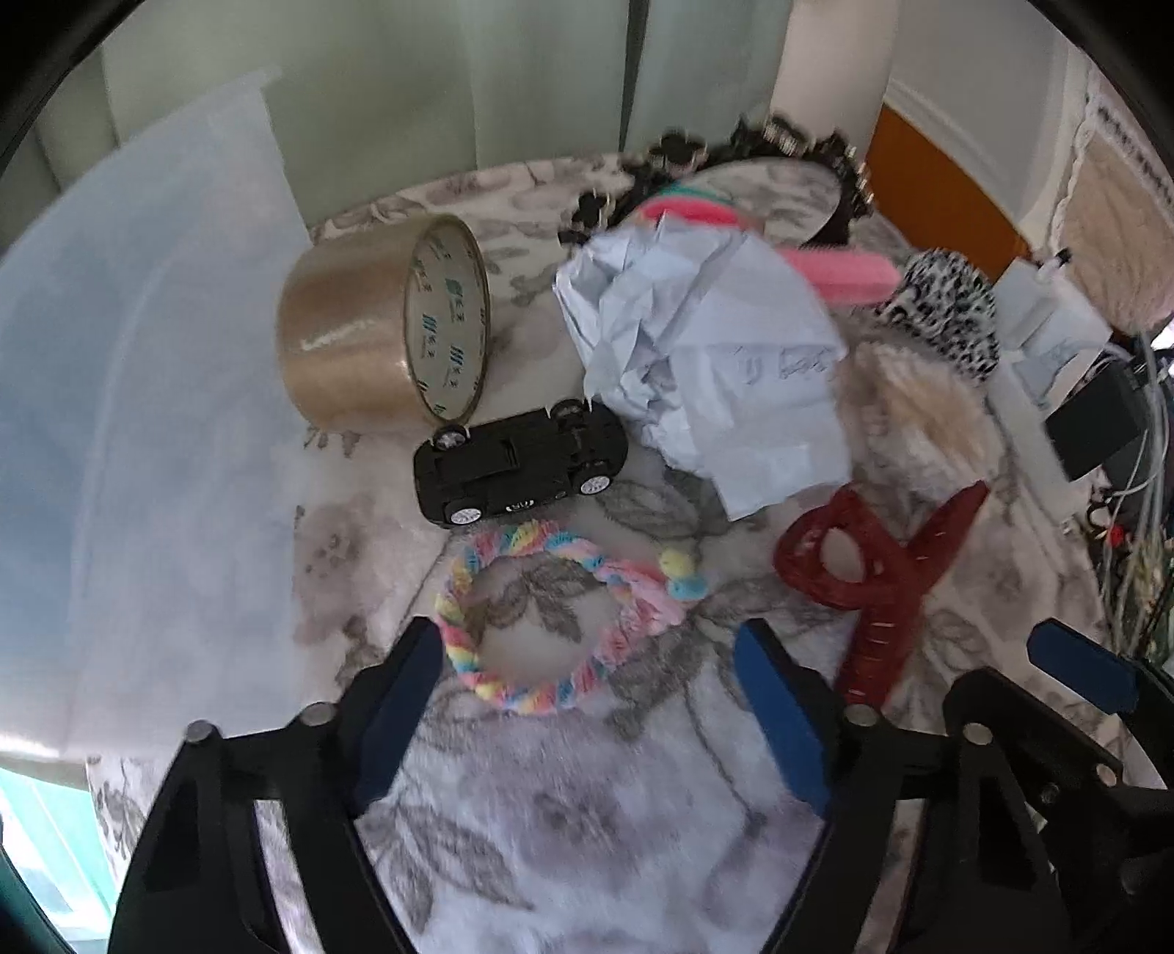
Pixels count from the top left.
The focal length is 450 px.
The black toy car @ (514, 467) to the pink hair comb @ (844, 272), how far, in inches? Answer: 5.9 inches
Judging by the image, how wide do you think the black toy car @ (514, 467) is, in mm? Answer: 31 millimeters
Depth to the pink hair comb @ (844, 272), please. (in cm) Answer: 14.2 centimeters
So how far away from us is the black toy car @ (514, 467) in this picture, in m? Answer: 0.141 meters
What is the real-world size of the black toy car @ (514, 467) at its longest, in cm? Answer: 6.9 centimeters
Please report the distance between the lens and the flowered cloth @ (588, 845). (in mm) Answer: 111 millimeters
